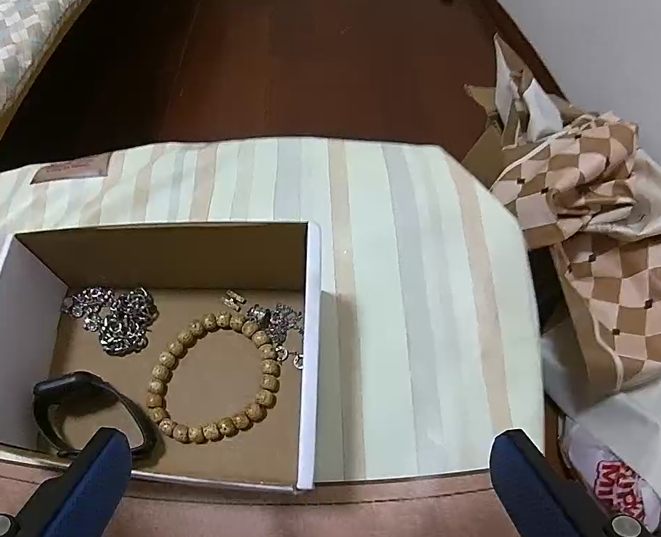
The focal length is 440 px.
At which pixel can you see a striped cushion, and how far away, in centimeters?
[406,280], 26.5 centimeters

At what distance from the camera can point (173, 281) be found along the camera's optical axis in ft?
0.830

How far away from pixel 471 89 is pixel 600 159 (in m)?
0.352

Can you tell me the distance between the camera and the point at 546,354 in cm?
62.0

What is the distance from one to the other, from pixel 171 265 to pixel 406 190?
158 millimetres

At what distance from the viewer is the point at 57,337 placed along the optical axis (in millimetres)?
246

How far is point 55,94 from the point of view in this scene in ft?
3.485

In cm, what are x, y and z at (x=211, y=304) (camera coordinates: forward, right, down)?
(25.8, -7.2, 2.1)

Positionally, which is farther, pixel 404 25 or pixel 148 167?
pixel 404 25

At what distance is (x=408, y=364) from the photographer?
0.242 meters

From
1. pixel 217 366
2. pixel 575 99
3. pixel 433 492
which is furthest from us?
pixel 575 99

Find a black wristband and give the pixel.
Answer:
[77,391]

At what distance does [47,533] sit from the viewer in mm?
56

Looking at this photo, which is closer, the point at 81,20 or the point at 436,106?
the point at 436,106

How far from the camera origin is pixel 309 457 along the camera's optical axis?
0.154 m

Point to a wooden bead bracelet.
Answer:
(166, 369)

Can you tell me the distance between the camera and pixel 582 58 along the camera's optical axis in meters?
0.825

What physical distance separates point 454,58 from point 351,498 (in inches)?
47.82

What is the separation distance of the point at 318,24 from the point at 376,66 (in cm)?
27.7

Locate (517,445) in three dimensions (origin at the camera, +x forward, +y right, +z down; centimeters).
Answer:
(9.2, 4.5, 4.1)
